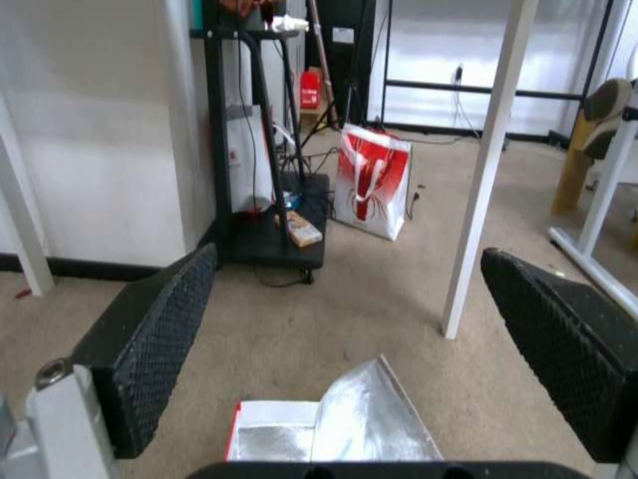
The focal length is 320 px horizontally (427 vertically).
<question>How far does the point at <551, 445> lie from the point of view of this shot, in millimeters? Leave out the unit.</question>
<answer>648</answer>
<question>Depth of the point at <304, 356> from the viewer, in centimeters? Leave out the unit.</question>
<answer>82.0</answer>
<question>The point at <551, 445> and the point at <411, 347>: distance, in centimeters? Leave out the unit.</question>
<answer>32.7</answer>
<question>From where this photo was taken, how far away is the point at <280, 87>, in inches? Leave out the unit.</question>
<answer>63.4</answer>
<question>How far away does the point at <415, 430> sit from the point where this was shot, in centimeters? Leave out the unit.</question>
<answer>35.6</answer>
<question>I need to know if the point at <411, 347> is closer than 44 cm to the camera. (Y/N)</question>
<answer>N.</answer>
